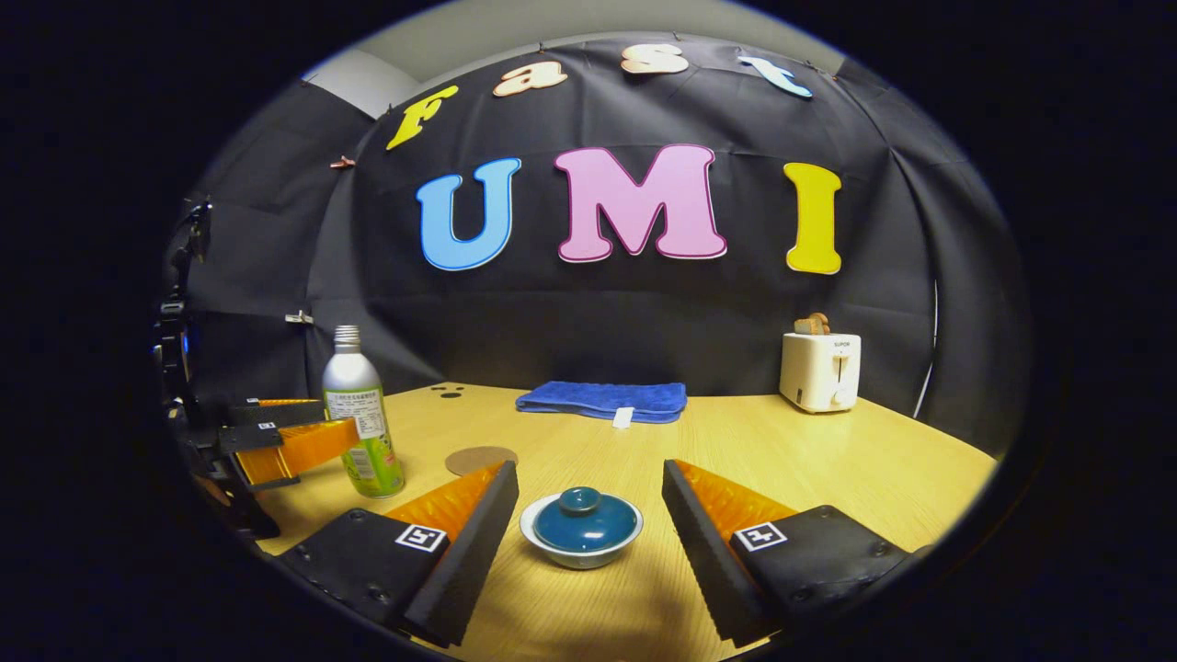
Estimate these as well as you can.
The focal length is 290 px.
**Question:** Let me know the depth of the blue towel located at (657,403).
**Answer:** approx. 587 millimetres

